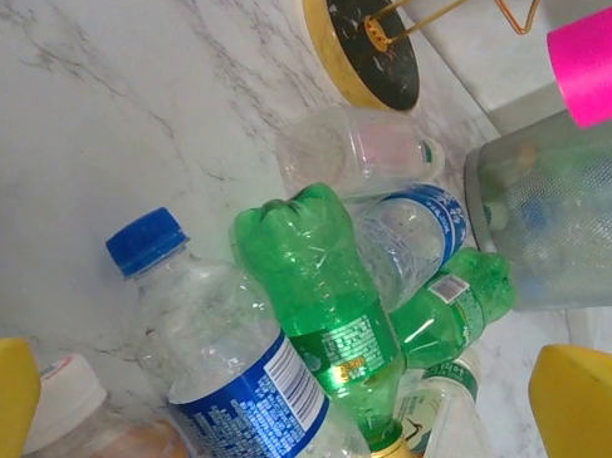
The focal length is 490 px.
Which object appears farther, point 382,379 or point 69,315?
point 382,379

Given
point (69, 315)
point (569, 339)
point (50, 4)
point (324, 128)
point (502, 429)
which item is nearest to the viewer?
point (69, 315)

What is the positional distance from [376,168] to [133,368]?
0.181m

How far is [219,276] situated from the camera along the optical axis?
0.669 ft

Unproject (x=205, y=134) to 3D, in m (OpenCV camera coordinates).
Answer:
(-0.058, -0.054, 0.277)

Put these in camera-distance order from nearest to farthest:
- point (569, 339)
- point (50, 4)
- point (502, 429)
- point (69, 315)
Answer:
point (69, 315), point (50, 4), point (502, 429), point (569, 339)

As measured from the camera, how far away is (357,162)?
0.957ft

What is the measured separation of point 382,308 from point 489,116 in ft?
1.813

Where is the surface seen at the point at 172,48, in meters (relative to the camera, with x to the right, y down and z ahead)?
(-0.076, -0.104, 0.275)

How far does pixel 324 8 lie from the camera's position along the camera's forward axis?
0.385 m

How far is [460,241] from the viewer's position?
1.207ft

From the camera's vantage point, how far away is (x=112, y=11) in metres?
0.248

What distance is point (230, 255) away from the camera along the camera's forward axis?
27.0cm

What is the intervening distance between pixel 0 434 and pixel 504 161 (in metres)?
0.553

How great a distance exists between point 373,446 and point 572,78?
0.969 feet

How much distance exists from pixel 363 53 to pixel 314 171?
0.160 meters

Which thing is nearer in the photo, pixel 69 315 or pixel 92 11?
pixel 69 315

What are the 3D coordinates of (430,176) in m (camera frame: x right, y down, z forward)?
(0.097, -0.042, 0.392)

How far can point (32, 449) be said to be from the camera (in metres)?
0.143

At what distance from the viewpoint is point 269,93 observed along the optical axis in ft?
1.094

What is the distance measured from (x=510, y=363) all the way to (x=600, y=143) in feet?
0.794

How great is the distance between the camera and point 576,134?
1.644ft

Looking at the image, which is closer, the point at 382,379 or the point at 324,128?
the point at 382,379
